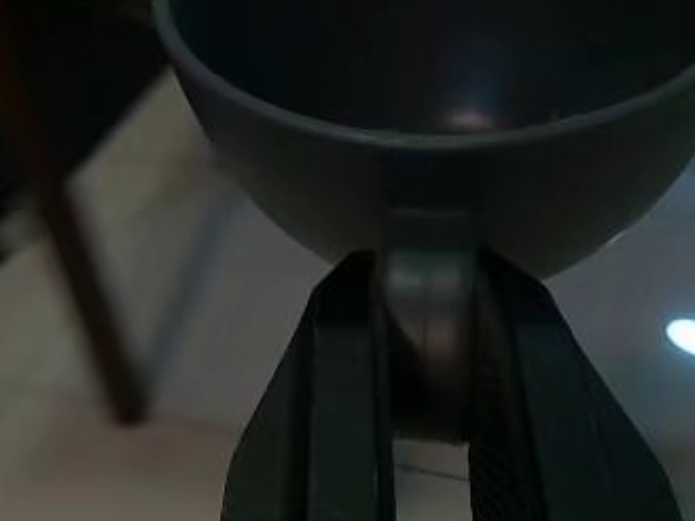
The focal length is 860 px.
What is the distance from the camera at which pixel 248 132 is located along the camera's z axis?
110 mm

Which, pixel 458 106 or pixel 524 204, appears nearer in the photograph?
pixel 524 204

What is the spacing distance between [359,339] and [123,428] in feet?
3.348

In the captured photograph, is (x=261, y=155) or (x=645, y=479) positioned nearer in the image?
(x=645, y=479)

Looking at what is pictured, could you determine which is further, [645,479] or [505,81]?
[505,81]

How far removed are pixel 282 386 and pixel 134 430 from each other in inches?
39.87

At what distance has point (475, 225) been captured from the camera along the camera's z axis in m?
0.104

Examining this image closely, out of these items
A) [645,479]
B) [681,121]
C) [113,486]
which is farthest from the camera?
[113,486]

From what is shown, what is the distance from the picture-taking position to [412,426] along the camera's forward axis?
10.4 centimetres

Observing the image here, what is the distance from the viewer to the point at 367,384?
7.9 cm

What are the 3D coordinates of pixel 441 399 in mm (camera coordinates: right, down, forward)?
(10, 15, 97)

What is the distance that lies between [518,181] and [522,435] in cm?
3.6

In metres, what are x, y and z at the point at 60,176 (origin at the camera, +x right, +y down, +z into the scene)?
(-0.285, -0.083, 0.838)

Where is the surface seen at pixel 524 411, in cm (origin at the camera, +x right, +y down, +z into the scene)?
(1.5, 1.3, 7.8)

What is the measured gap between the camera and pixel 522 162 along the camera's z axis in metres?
0.101

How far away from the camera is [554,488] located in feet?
0.236

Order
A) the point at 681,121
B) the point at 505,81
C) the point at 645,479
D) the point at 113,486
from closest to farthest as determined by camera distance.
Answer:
the point at 645,479 → the point at 681,121 → the point at 505,81 → the point at 113,486

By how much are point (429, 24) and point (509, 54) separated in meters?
0.017

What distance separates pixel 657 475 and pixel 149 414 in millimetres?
1035

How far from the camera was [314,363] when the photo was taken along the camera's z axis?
3.25 inches

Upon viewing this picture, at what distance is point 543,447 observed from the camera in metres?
0.075

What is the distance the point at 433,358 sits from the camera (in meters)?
0.093

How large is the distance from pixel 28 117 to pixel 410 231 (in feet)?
2.490
